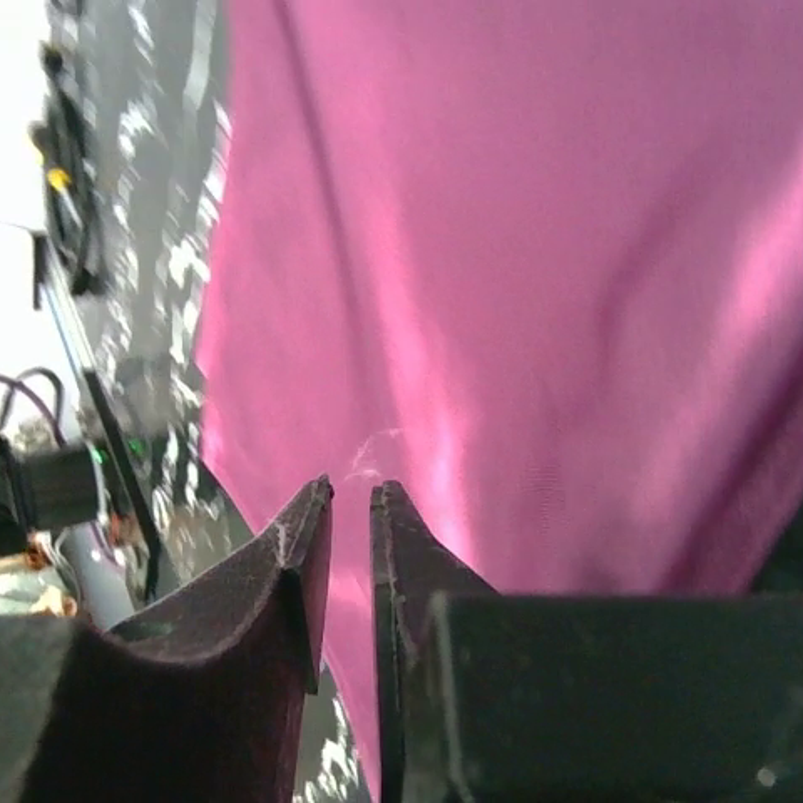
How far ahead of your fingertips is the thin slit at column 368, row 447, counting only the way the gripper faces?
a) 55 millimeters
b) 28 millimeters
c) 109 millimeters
a)
